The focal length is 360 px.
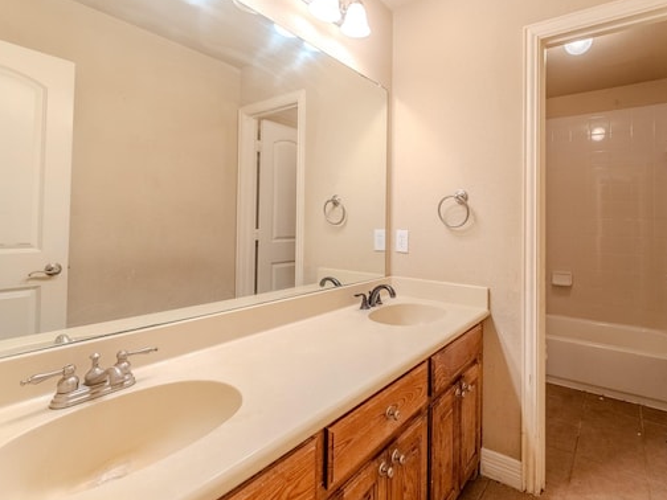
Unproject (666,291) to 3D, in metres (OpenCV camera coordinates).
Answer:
(2.57, 0.32, 2.58)

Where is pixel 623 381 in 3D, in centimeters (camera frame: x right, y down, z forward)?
(196, 88, 228)

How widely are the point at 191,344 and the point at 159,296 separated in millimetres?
188

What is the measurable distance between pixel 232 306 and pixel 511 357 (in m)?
1.24

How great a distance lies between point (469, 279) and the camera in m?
1.71

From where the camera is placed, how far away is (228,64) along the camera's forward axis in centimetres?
134

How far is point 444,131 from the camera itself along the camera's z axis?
5.79 feet

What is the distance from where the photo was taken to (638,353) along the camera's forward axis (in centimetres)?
224

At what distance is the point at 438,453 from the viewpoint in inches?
49.7

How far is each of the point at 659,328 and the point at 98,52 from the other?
3746mm

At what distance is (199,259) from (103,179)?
38cm

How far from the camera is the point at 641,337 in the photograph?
2655mm

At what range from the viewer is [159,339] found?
1071mm

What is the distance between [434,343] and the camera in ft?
3.90

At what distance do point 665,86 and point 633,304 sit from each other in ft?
5.63

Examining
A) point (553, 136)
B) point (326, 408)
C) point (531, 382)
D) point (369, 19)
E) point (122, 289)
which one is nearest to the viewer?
point (326, 408)

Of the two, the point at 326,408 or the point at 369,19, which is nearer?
the point at 326,408

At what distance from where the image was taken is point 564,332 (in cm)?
299

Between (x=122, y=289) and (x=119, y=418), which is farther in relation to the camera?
(x=122, y=289)

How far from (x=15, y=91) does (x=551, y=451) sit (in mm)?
2559

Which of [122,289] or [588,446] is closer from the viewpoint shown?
[122,289]

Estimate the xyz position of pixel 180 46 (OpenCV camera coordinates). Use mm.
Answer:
(-504, -679, 1220)

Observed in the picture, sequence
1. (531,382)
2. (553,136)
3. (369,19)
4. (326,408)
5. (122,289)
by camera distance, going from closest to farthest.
(326,408) < (122,289) < (531,382) < (369,19) < (553,136)
